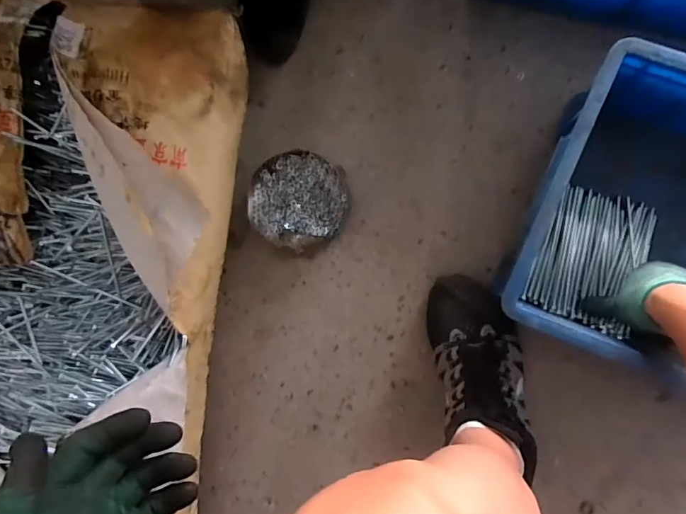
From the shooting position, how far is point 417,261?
0.632 meters

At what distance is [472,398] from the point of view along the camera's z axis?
0.523m

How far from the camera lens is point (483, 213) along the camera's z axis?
0.606m

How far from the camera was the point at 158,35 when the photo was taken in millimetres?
571

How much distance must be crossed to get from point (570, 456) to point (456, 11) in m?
0.614

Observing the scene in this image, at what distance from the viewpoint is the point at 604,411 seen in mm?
592

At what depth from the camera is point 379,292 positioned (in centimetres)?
64.0

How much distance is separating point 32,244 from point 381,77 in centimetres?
51.6

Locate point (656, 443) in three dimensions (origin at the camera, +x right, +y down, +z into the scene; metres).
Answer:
(0.404, 0.240, 0.581)

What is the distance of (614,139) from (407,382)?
0.403 metres

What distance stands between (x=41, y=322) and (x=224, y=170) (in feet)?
1.023

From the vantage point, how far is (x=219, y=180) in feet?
1.985

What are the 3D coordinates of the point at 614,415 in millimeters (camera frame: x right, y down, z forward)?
(354, 207, 590)

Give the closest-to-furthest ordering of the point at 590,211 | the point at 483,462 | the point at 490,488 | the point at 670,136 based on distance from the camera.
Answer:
the point at 490,488 < the point at 483,462 < the point at 670,136 < the point at 590,211

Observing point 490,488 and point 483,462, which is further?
point 483,462

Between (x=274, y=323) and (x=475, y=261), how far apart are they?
0.294 m

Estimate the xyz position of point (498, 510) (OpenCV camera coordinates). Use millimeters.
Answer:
(82, 134, 240)

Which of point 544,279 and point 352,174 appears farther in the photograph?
point 352,174

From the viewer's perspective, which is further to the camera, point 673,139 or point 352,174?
point 352,174

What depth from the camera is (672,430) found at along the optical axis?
57.2cm

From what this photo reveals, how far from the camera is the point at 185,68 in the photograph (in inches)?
22.61

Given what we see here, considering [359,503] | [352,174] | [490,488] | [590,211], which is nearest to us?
[359,503]

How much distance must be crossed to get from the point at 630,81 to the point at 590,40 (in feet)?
0.488
